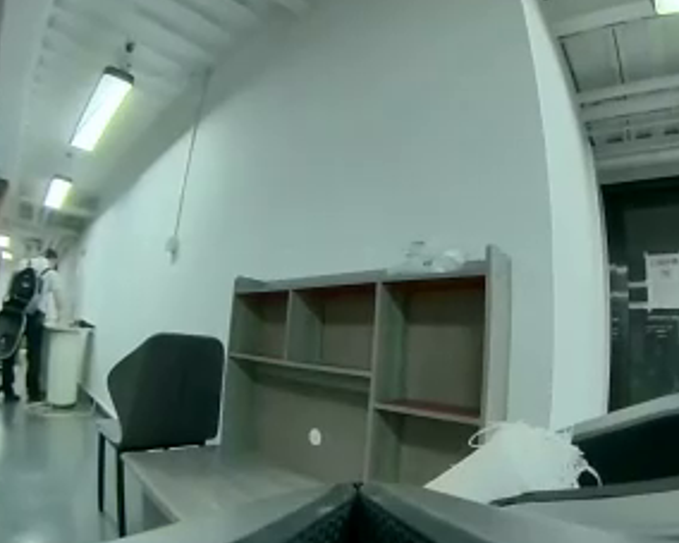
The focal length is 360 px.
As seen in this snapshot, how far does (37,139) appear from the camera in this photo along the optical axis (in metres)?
2.914

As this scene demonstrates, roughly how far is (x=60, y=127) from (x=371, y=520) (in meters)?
4.002

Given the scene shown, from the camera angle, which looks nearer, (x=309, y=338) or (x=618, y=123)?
(x=309, y=338)

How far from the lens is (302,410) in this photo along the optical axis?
105.4 cm

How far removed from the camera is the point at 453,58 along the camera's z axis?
3.039ft

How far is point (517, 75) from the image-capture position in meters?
0.790

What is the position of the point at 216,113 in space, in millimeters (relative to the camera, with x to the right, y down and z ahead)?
(-713, -928, 1986)

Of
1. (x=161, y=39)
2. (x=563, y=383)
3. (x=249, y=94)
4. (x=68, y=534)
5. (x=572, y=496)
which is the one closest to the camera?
(x=572, y=496)

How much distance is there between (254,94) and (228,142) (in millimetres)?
273

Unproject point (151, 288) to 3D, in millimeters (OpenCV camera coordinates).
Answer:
(-1204, 93, 2169)

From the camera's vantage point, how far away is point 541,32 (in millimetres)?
1001

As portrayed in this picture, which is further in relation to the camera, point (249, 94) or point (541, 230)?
point (249, 94)

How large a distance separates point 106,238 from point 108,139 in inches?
38.41

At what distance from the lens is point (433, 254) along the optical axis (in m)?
0.814

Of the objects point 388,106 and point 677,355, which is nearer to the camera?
point 388,106

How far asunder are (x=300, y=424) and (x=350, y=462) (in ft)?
0.722

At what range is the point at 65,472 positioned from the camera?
1496mm

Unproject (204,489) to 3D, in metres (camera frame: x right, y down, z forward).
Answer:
(-0.343, 0.540, 0.778)

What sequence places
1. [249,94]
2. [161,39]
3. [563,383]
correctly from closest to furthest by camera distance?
[563,383] < [249,94] < [161,39]

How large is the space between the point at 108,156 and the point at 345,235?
3.530 meters

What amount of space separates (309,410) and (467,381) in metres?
0.508

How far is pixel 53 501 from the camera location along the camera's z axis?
1175 millimetres

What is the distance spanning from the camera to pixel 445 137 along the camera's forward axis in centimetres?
89.6
